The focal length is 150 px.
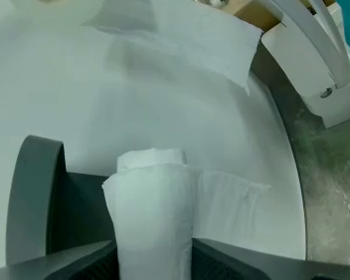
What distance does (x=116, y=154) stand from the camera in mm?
180

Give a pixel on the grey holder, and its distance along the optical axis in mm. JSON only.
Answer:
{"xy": [35, 204], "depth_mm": 49}

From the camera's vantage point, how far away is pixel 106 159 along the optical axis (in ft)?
0.556

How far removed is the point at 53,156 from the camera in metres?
0.065

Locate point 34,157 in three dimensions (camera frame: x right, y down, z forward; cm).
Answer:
(-7.3, 0.6, 5.8)

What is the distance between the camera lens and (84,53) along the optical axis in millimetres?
214

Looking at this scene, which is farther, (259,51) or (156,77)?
(259,51)

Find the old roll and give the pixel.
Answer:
(151, 213)

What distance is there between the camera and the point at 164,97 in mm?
279

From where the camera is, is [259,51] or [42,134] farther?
[259,51]

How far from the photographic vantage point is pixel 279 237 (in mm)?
346

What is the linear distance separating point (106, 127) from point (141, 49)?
21.9 cm

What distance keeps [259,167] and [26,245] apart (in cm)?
48.9

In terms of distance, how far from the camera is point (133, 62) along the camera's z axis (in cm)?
27.3

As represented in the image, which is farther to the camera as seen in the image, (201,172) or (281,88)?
(281,88)

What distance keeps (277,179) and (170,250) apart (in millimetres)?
547

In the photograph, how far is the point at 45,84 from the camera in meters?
0.157

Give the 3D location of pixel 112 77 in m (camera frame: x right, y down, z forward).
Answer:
(-0.098, -0.106, 0.229)

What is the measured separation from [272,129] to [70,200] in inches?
29.84
